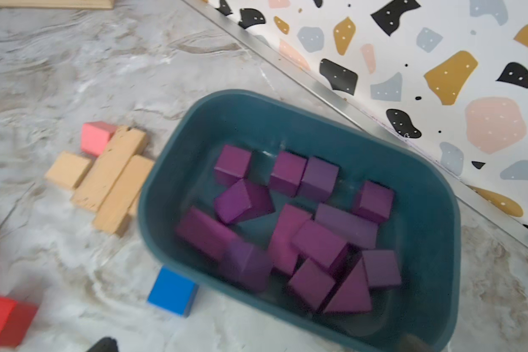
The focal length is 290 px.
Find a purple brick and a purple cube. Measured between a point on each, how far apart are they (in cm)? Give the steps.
Purple brick: pixel (356, 229), depth ≈ 26.9 cm
Purple cube: pixel (319, 176), depth ≈ 27.4 cm
Difference in the image plane ≈ 5.7 cm
Depth difference = 27.4 - 26.9 = 0.5 cm
Total distance = √(difference in the image plane² + depth difference²) = √(5.7² + 0.5²) = 5.7 cm
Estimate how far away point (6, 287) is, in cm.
23.8
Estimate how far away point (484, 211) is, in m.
0.335
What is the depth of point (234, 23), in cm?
42.7
